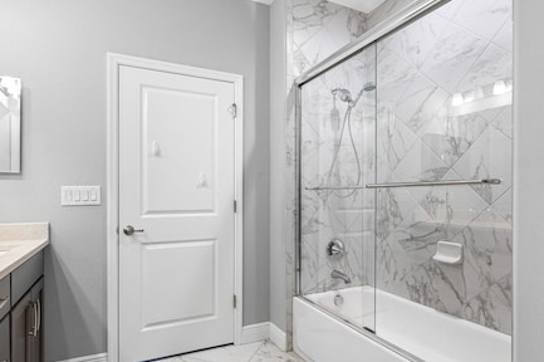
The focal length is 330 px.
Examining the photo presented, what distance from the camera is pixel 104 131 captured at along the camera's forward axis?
81.0 inches

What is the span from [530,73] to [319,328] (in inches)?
68.1

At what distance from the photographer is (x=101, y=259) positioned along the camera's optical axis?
203 centimetres

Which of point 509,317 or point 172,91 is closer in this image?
point 509,317

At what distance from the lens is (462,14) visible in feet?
6.69

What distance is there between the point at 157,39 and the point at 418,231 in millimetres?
2146

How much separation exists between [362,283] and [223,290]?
3.21 ft

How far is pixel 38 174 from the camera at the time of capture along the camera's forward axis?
1.89m

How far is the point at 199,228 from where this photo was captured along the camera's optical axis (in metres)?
2.32

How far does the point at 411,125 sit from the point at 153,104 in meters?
1.69

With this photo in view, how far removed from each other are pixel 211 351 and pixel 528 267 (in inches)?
82.0

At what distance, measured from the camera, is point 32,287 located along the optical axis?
1.57 metres

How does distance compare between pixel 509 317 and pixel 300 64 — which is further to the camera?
pixel 300 64

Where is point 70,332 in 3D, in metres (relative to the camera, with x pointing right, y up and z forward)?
(-1.21, -0.91, 1.93)

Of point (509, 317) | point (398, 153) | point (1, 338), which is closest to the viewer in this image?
point (1, 338)

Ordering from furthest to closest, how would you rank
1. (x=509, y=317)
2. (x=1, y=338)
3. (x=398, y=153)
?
1. (x=398, y=153)
2. (x=509, y=317)
3. (x=1, y=338)

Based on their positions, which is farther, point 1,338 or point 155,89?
point 155,89

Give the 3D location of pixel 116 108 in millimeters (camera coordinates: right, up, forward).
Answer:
(-976, 445, 2091)

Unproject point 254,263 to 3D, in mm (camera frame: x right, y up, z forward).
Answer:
(-137, -627, 2492)

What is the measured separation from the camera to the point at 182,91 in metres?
2.30

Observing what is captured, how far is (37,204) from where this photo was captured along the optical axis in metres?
1.88

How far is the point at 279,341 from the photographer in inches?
93.6

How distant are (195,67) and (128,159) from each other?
30.8 inches
